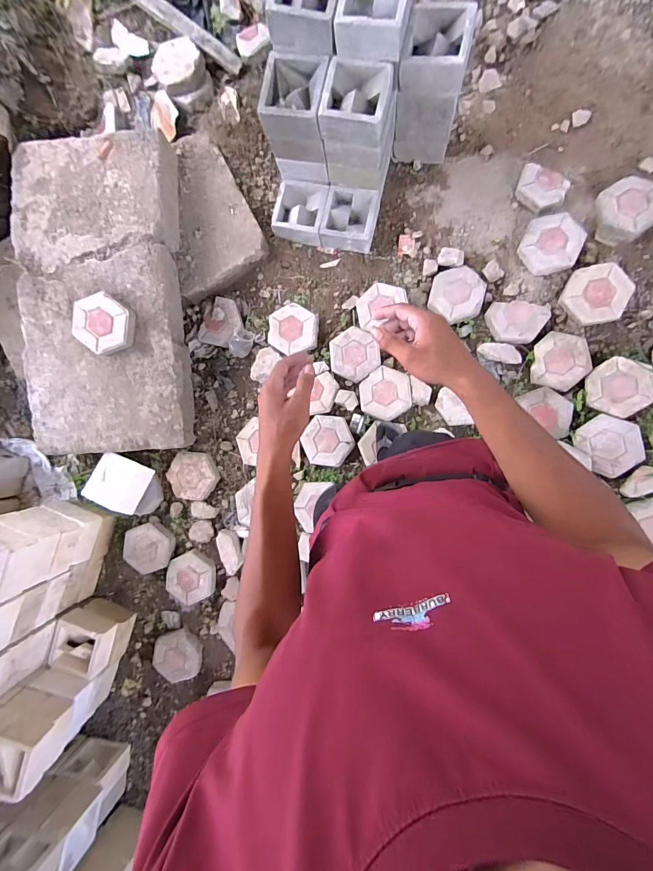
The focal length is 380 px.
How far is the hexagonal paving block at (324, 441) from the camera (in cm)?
152.5
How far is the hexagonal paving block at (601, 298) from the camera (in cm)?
135.9
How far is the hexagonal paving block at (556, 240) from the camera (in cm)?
140.4
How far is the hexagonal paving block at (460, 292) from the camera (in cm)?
147.0
